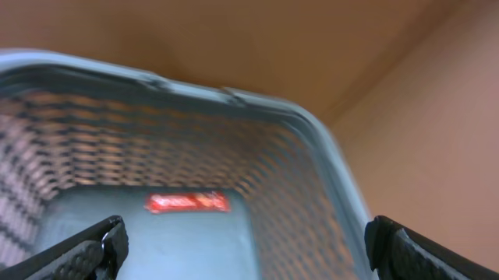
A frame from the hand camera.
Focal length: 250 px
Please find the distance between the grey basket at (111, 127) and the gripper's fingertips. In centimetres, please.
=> Approximately 30.1 cm.
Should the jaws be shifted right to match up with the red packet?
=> no
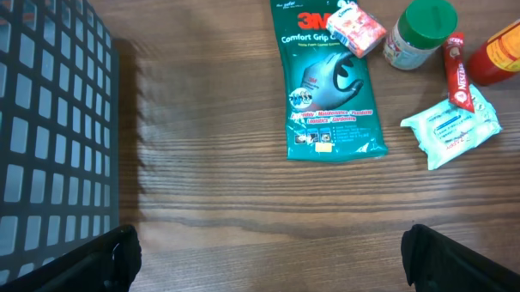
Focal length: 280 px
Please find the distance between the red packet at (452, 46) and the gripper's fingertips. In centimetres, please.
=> Approximately 44.5 cm.
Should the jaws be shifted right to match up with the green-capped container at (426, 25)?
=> yes
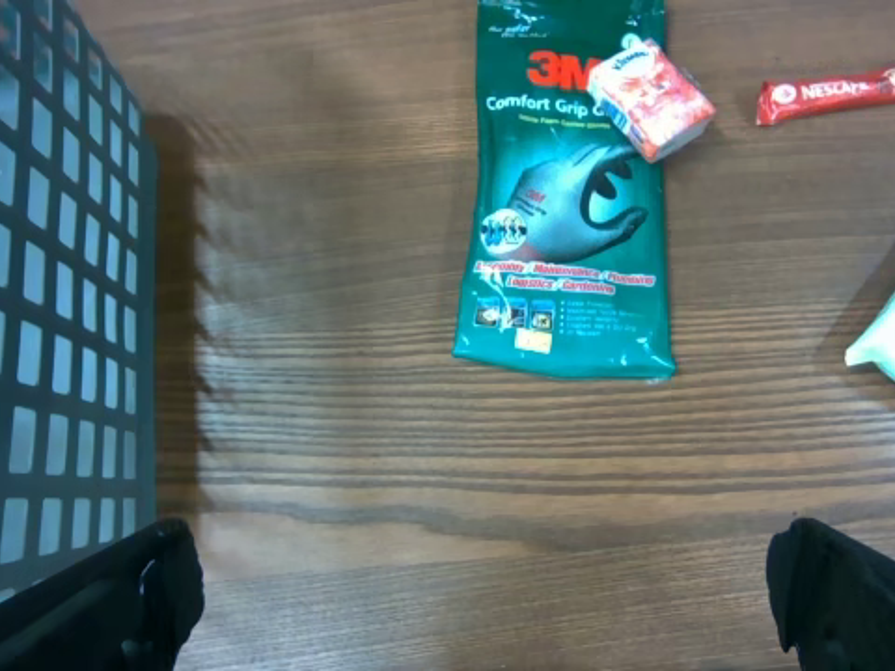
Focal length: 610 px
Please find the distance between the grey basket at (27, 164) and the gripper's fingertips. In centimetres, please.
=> Approximately 28.7 cm.
